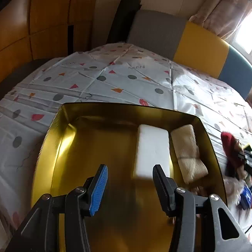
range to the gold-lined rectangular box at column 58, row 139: 7.3 inches
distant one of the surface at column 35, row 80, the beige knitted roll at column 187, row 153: the surface at column 35, row 80
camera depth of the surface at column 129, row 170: 7.1 inches
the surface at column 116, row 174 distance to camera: 6.8 inches
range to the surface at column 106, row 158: 7.4 inches
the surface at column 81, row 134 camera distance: 8.2 inches
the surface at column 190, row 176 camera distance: 6.1 inches
